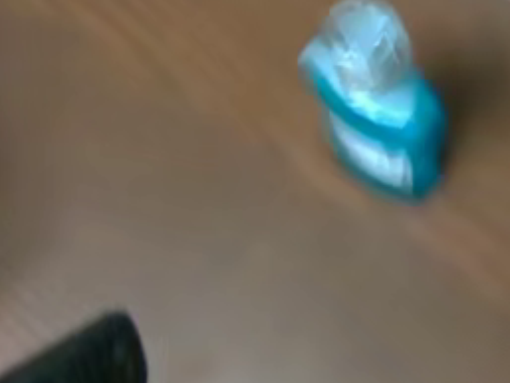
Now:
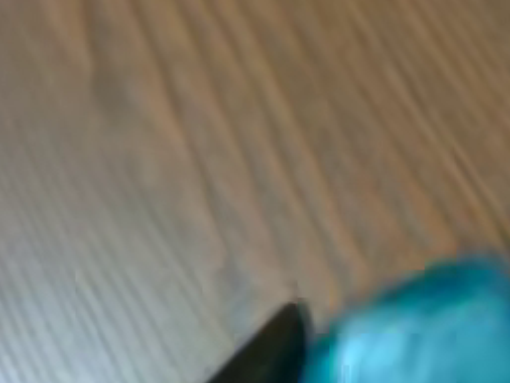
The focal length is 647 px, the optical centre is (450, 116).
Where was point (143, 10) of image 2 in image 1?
[170, 33]
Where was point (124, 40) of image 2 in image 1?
[167, 50]
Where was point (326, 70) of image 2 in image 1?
[272, 27]
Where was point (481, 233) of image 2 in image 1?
hidden
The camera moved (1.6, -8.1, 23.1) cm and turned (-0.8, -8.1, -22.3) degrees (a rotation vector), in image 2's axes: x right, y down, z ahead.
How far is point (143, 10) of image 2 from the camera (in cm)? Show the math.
In image 1: (170, 33)
Lens distortion: small
Without the rotation = (170, 33) rotated by (0.8, 8.1, 22.3) degrees = (321, -51)
Shift in x = 321 - 143 = 178 px
Pixels from centre = 321 - 450 = -129 px
Depth = (focal length · move right - pixels from centre · move ahead) / shift = (647 · 1.6 - (-129) · 23.1) / 178 = (1035.2 - (-2979.9)) / 178 = 4015.1 / 178 = 22.6 cm
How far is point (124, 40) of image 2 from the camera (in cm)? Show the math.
In image 1: (167, 50)
Lens distortion: small
Without the rotation = (167, 50) rotated by (0.8, 8.1, 22.3) degrees = (313, -37)
Shift in x = 313 - 124 = 189 px
Pixels from centre = 313 - 450 = -137 px
Depth = (focal length · move right - pixels from centre · move ahead) / shift = (647 · 1.6 - (-137) · 23.1) / 189 = (1035.2 - (-3164.7)) / 189 = 4199.9 / 189 = 22.2 cm
